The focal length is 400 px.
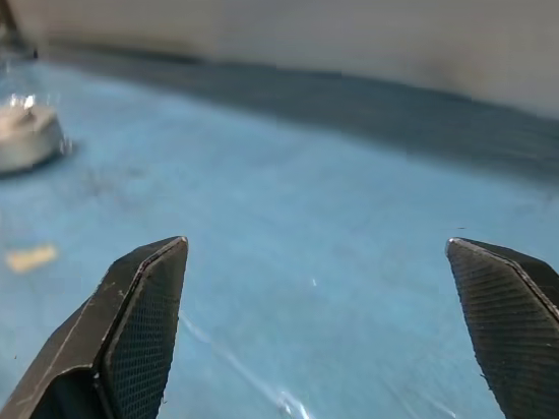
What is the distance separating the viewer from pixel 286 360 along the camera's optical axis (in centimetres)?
18.3

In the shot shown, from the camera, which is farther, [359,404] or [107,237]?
[107,237]

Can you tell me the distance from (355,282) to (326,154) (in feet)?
0.542

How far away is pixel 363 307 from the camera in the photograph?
20.9cm

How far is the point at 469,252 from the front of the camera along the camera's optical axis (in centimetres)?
9.5

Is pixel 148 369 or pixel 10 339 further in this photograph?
pixel 10 339

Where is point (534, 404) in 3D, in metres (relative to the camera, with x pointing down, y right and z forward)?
(0.034, 0.044, 0.069)

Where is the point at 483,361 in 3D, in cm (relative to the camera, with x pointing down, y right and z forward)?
(3.3, 4.4, 8.6)

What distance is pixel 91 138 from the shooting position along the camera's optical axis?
41.3 cm

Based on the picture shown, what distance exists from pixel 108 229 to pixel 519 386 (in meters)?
0.259

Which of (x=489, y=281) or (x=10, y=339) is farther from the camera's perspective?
(x=10, y=339)

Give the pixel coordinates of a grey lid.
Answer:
[4, 129]

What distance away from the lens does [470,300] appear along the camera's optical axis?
0.305 ft

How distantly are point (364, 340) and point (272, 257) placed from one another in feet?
0.253

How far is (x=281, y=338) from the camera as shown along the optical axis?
19.4 cm

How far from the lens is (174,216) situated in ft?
0.938

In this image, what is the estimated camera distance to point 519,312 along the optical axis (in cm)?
7.4
